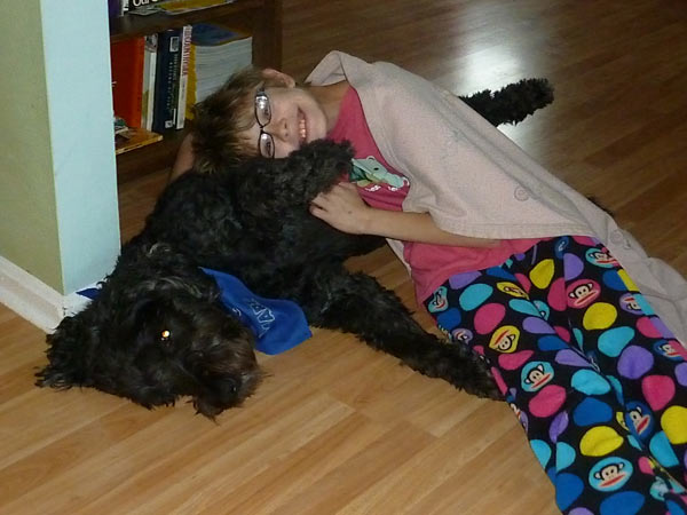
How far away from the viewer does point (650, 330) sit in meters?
1.95

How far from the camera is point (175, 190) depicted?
2166 mm

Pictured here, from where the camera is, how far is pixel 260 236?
2.14 meters

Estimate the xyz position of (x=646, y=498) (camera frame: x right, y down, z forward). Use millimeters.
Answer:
(499, 397, 1616)

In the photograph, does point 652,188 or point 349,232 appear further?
point 652,188

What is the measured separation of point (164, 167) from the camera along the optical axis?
3.00 metres

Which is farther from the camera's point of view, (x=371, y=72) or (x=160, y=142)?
(x=160, y=142)

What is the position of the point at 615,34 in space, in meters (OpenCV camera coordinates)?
(1.21, -0.99, 4.37)

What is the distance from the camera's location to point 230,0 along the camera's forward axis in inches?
119

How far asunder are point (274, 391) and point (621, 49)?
273 centimetres

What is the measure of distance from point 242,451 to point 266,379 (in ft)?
0.78

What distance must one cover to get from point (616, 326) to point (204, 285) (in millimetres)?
846

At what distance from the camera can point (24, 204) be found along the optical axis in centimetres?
213

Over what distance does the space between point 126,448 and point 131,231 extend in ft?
2.83

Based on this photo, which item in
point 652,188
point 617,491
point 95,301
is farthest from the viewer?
point 652,188

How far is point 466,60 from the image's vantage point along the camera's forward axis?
4.01 m

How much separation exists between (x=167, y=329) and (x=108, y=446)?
0.28m

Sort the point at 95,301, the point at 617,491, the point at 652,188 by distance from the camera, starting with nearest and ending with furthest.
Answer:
1. the point at 617,491
2. the point at 95,301
3. the point at 652,188

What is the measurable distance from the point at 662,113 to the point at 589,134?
393mm

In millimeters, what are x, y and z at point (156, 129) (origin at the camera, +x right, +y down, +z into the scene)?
(-588, -401, 3080)

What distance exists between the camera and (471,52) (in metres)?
4.11

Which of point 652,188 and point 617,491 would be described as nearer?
point 617,491

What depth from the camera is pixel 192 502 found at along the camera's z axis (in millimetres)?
1786
